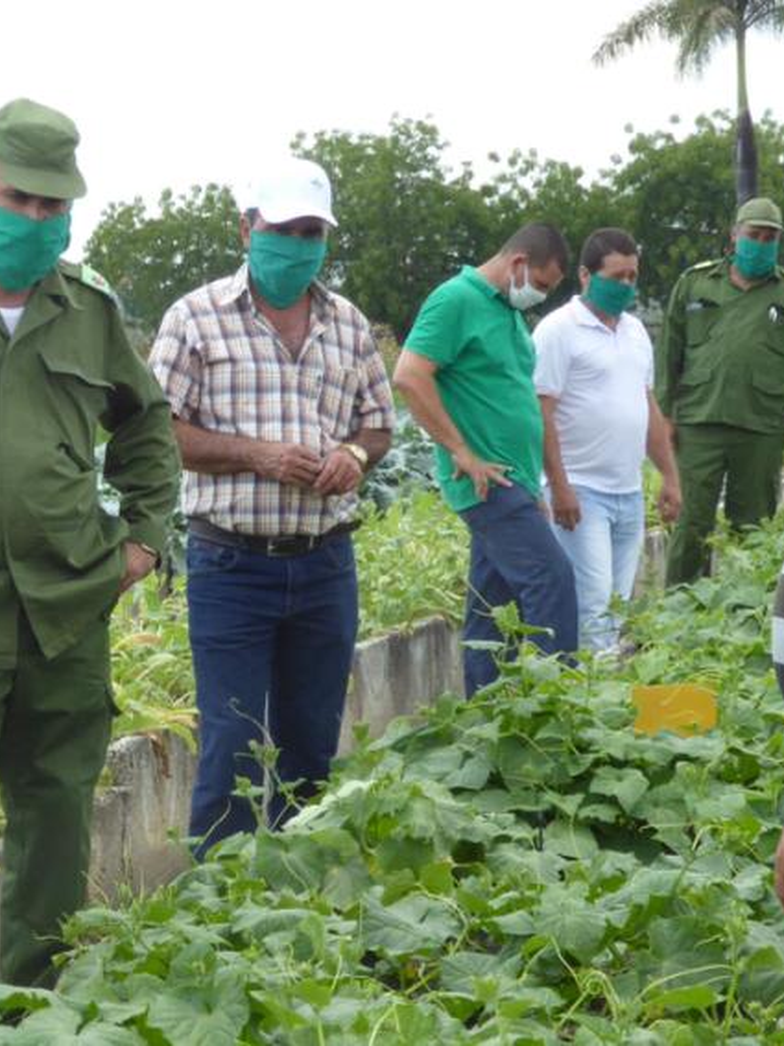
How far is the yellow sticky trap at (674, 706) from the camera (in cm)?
452.0
